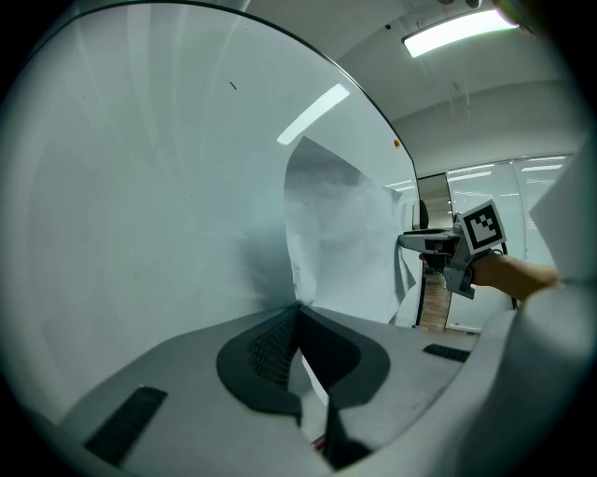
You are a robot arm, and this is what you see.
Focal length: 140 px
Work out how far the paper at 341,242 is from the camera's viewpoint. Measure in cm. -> Depth: 15.1 centimetres.
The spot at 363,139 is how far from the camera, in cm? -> 20.2 centimetres or so.
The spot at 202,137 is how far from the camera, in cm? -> I'd estimate 7.0 centimetres.
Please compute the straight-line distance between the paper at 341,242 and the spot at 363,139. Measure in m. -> Roughly 0.195 metres in a straight line.
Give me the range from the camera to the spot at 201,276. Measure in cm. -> Estimated at 7.2 centimetres.
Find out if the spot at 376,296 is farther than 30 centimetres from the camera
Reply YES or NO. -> NO
